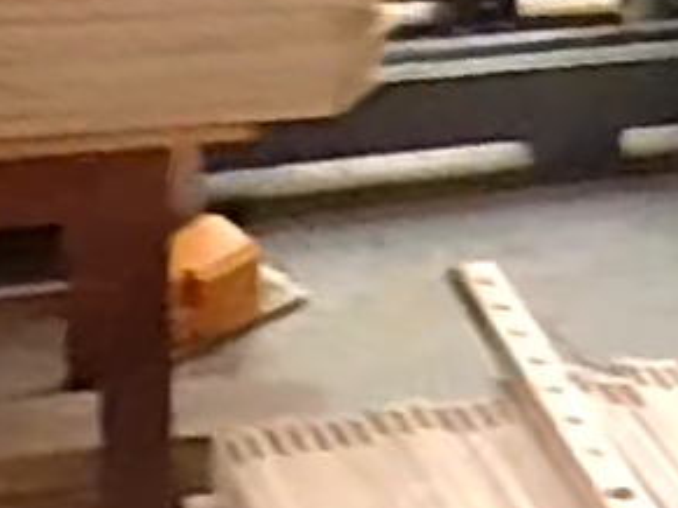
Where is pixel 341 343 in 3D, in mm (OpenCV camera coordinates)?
(4, 130, 2447)

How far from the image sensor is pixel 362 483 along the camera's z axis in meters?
1.59

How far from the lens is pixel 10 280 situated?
90.95 inches

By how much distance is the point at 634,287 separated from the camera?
274.8cm

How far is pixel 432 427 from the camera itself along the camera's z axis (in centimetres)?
166.7

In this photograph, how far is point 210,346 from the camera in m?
2.50

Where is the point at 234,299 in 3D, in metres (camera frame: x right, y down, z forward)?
(-0.156, 0.067, 2.531)

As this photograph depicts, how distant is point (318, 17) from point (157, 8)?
0.16 m

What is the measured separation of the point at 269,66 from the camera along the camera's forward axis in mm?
1742

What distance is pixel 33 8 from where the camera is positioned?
66.12 inches

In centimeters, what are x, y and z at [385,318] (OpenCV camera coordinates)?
(7.0, 9.5, 251.4)

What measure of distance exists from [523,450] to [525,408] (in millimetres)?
52

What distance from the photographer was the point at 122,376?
75.89 inches

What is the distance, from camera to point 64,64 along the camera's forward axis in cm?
171.6

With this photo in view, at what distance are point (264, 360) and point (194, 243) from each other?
0.21 m

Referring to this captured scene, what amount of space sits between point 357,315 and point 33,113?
0.91m
